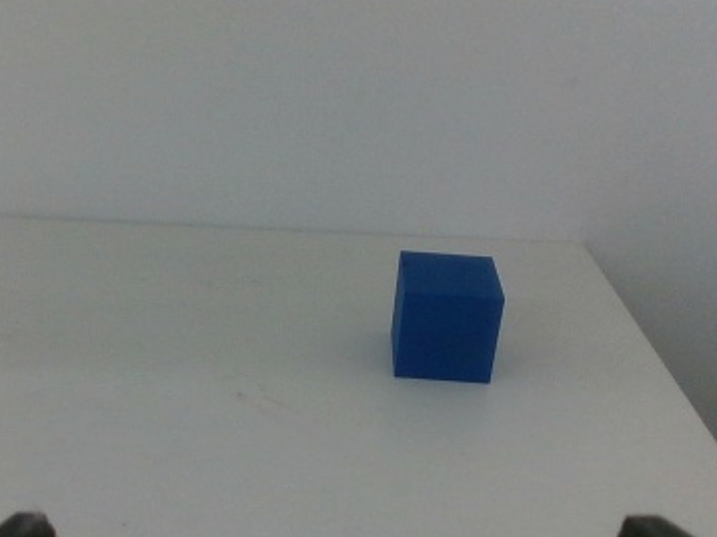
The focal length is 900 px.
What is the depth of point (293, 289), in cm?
56.4
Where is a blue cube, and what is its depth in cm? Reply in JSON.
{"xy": [449, 299], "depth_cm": 44.7}
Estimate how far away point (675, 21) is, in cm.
57.8
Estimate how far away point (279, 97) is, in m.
0.608
